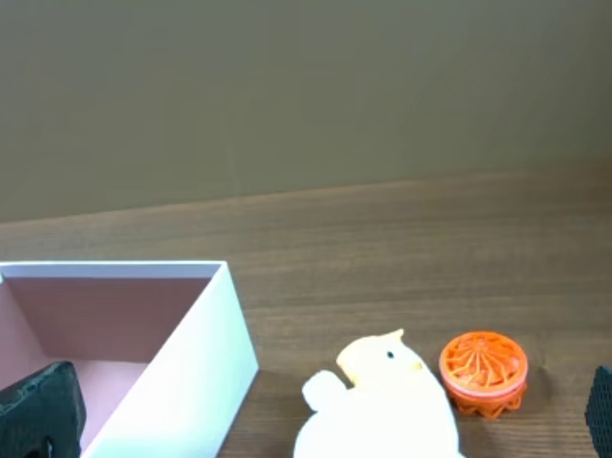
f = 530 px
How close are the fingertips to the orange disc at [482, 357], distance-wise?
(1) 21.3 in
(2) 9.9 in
2
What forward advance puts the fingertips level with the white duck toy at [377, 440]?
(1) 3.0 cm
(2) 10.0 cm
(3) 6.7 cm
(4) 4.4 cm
2
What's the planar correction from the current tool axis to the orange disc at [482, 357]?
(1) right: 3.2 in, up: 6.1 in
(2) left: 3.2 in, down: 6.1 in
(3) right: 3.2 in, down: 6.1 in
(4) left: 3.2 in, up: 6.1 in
3
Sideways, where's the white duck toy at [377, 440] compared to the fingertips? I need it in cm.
Right: 1.2 cm.
